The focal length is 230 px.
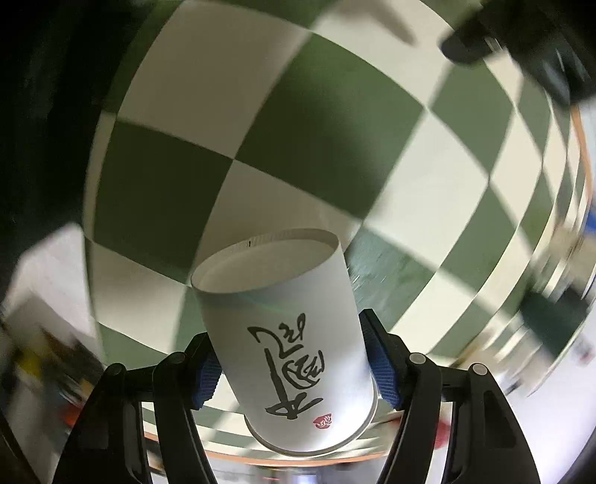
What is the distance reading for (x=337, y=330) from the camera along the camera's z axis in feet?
0.238

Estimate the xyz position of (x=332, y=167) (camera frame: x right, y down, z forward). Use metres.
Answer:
(0.017, -0.040, 0.103)

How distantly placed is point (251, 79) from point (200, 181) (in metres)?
0.055

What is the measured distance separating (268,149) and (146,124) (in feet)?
0.214

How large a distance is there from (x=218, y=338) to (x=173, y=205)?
0.071 meters

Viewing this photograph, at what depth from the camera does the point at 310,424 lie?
7.2 centimetres

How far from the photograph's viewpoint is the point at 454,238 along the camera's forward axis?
0.126 metres

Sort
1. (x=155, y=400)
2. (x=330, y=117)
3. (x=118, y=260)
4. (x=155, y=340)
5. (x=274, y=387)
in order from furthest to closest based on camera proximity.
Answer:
(x=155, y=340), (x=118, y=260), (x=330, y=117), (x=274, y=387), (x=155, y=400)

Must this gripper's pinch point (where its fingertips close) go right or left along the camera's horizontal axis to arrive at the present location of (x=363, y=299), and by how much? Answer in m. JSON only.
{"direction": "right", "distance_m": 0.042}

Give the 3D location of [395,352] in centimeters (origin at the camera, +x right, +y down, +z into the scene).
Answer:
(3.9, 3.9, 7.8)

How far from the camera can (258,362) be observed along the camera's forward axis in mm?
68

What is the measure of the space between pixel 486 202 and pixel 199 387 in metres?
0.193

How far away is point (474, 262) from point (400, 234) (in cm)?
8.0

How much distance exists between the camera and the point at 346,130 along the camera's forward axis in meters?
0.095

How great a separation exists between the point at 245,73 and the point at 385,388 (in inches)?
5.80

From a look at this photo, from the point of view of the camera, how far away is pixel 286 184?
4.11 inches

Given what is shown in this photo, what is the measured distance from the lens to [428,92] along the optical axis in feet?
0.281

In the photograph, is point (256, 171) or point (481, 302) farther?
point (481, 302)

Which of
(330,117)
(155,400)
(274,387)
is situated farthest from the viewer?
(330,117)

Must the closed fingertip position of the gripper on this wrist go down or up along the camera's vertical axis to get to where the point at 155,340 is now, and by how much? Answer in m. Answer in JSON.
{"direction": "down", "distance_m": 0.031}

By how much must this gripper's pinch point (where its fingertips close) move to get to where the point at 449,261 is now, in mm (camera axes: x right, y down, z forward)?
(105, -30, 4)

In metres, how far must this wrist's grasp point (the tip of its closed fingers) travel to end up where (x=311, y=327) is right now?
0.063

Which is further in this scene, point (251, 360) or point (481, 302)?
point (481, 302)

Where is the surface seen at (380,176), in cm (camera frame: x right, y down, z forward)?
(4.3, -3.8, 10.6)

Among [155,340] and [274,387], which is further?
[155,340]

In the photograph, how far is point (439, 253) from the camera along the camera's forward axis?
13.0 centimetres

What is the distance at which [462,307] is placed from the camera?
15.6 centimetres
